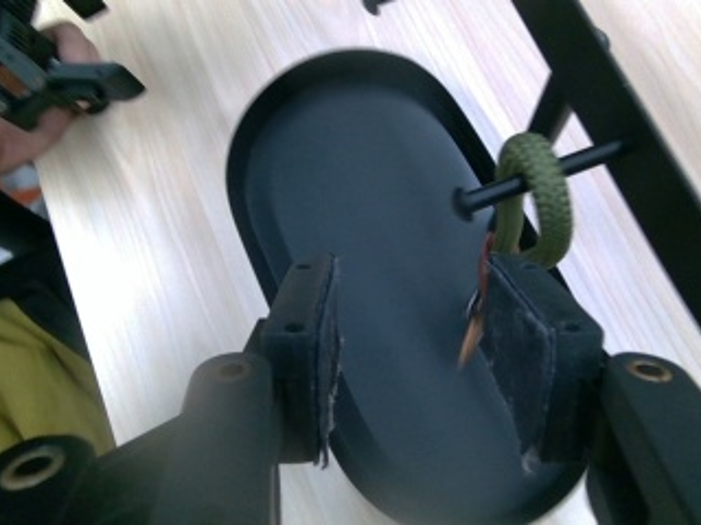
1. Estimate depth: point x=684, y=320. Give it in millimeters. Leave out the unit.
266
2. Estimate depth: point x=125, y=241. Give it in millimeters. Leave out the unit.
334
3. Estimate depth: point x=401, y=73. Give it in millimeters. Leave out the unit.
304
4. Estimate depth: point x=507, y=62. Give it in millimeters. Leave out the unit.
314
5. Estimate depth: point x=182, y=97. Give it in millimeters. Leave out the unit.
348
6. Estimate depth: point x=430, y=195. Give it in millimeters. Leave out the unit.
301
